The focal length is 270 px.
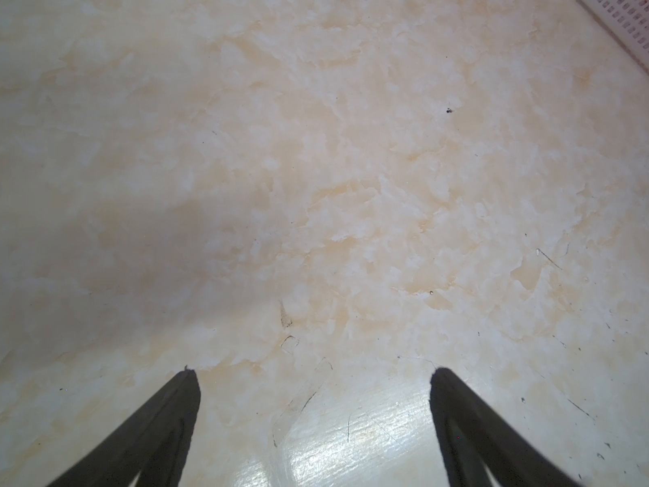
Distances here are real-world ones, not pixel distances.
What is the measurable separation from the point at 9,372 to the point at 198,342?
0.13m

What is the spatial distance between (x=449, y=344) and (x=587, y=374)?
153 mm

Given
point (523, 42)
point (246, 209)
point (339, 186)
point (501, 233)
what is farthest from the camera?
point (523, 42)

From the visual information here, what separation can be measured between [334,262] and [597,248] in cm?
31.8

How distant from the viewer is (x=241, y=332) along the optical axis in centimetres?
22.4

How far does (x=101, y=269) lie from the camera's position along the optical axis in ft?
0.69

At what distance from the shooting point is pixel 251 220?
0.25m

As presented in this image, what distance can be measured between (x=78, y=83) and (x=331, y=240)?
0.891 feet

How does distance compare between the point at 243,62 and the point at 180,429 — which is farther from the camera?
the point at 243,62

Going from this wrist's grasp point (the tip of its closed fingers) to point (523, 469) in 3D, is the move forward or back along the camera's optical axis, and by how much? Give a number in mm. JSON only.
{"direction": "back", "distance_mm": 35}

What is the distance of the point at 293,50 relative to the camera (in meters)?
0.30

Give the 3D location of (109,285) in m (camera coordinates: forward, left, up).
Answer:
(0.208, 0.171, -0.031)

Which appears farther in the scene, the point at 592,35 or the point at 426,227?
the point at 592,35

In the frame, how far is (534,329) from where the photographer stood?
29.0 cm

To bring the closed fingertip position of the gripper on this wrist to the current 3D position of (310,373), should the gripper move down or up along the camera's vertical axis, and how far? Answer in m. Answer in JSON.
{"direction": "down", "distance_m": 0.054}

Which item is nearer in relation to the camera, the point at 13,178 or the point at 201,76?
the point at 13,178

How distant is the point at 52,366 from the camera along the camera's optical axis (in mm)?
189

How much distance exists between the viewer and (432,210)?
0.963 ft

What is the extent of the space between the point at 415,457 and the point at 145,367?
8.97 inches

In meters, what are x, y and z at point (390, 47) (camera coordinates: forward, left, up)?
(0.333, -0.081, 0.226)

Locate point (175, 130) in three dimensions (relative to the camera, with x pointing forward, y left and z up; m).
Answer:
(0.248, 0.142, 0.101)

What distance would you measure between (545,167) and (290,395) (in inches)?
14.94

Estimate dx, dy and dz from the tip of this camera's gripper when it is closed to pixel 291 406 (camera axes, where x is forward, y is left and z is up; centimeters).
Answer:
(12.6, 2.1, -7.4)

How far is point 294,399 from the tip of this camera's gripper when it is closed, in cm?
14.7

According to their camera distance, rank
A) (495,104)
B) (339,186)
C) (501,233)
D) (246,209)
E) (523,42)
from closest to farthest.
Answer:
1. (246,209)
2. (339,186)
3. (501,233)
4. (495,104)
5. (523,42)

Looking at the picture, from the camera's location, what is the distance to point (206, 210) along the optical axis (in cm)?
23.9

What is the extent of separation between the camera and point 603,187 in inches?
14.15
